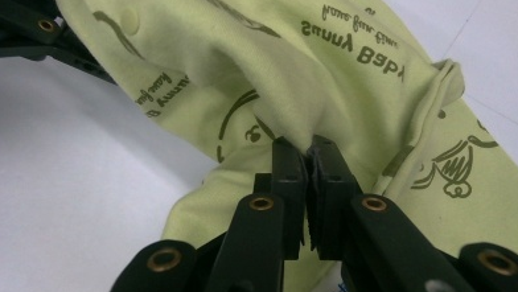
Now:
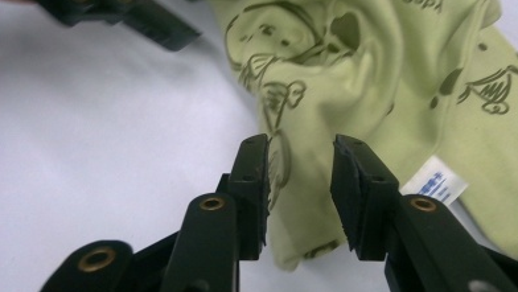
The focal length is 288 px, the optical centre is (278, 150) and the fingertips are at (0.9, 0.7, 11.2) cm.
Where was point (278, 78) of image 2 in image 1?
[173, 236]
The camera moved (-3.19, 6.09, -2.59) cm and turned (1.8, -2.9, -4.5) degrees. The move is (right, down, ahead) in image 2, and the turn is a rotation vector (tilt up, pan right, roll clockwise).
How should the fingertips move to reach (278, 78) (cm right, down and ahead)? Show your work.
In image 1: (173, 236)
Lens distortion: small
With the camera's turn undone = (173, 236) rotated by (-1.8, 2.9, 4.5) degrees = (182, 236)
Parallax in y = 236 - 78 = 158 px
Pixels from centre = 236 - 150 = 86 px
Depth = (focal length · move down - pixels from centre · move ahead) / parallax = (288 · 6.09 - 86 · (-2.59)) / 158 = (1753.92 - (-222.74)) / 158 = 1976.66 / 158 = 12.5 cm
Right of the camera = (x - centre x) · depth / focal length = (278 - 278) · 12.5 / 288 = 0.0 cm
Down from the camera = (y - centre y) · depth / focal length = (78 - 150) · 12.5 / 288 = -3.1 cm
From the fingertips = (right, down, depth) - fingertips = (0.0, -3.1, 12.5) - (0.9, 0.7, 11.2) = (-0.9, -3.8, 1.3) cm
Between the fingers? no
